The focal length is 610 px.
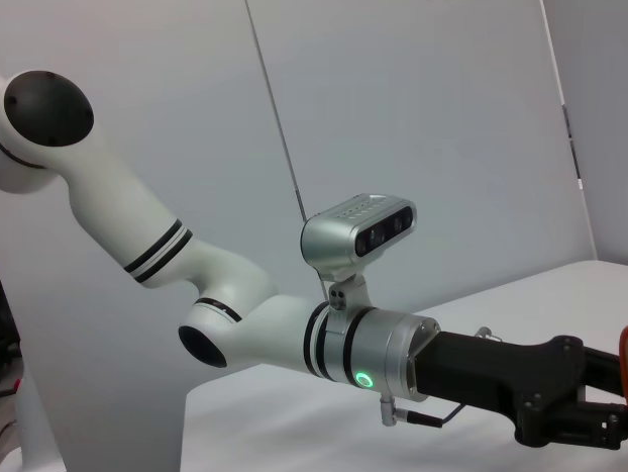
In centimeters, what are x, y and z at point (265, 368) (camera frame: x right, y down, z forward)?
(-6.9, 18.7, 86.6)

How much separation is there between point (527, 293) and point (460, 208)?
0.156 metres

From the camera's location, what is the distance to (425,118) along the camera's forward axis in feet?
2.922

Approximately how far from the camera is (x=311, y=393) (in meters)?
0.731

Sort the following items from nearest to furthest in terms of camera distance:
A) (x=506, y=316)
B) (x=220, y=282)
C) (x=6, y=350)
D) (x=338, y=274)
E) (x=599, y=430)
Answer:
(x=599, y=430) → (x=338, y=274) → (x=220, y=282) → (x=506, y=316) → (x=6, y=350)

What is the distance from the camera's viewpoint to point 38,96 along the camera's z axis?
0.515 meters

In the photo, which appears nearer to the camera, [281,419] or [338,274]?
[338,274]

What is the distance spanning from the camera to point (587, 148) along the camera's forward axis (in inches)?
35.64

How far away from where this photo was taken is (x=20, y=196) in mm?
824

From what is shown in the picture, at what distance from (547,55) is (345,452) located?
648 millimetres

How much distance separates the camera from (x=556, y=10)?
874 mm

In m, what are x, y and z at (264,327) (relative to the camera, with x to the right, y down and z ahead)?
(-0.044, 0.082, 0.542)

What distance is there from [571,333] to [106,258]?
0.606m

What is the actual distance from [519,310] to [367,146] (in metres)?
0.311

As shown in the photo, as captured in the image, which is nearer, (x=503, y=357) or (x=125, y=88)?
(x=503, y=357)

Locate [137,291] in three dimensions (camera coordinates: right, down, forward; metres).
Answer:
(-0.247, 0.078, 0.863)

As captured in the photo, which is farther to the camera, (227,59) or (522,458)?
(227,59)

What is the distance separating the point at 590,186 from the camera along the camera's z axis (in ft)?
3.034

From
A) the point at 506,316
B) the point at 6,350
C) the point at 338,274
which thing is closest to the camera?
the point at 338,274

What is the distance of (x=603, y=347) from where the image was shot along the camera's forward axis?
0.653 metres

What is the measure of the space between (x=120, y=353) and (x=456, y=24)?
667 mm

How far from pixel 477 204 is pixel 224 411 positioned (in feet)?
1.554

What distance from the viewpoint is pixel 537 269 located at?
951 millimetres
